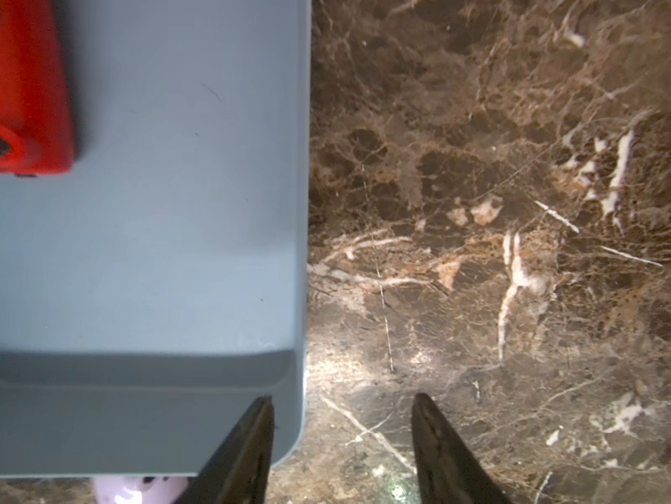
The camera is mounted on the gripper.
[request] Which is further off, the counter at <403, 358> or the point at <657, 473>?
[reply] the point at <657, 473>
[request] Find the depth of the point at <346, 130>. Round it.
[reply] approximately 5 inches
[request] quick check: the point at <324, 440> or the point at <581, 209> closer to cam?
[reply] the point at <581, 209>
